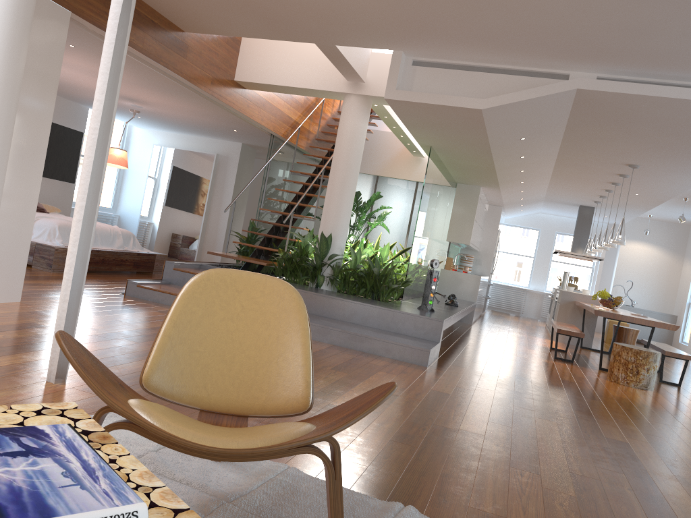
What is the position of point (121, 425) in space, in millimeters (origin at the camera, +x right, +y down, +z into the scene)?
(-584, 435, 1558)

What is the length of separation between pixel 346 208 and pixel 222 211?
453 cm

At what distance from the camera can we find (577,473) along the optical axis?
117 inches

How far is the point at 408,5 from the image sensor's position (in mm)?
4366

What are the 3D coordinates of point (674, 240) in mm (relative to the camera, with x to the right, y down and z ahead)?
(7223, -407, 13140)

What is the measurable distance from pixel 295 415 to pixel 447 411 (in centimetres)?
198

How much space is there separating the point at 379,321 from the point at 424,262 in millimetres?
2640

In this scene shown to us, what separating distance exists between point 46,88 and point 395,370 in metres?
3.43

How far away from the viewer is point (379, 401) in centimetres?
161

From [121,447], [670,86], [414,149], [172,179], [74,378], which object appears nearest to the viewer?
[121,447]

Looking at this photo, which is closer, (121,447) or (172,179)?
(121,447)

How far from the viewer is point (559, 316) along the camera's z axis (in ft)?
31.8

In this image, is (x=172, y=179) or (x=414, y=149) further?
(x=172, y=179)

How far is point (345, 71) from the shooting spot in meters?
6.31

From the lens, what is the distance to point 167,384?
1.90 metres

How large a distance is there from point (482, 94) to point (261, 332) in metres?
3.92

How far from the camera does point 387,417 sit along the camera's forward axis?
333 cm

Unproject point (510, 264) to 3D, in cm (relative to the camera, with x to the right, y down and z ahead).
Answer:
(406, 14, 1472)

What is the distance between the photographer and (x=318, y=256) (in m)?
6.50

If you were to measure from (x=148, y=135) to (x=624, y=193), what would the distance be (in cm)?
835

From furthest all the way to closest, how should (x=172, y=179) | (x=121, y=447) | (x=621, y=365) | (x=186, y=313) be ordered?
(x=172, y=179), (x=621, y=365), (x=186, y=313), (x=121, y=447)

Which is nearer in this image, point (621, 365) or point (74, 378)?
point (74, 378)

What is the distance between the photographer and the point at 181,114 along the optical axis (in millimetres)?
8838
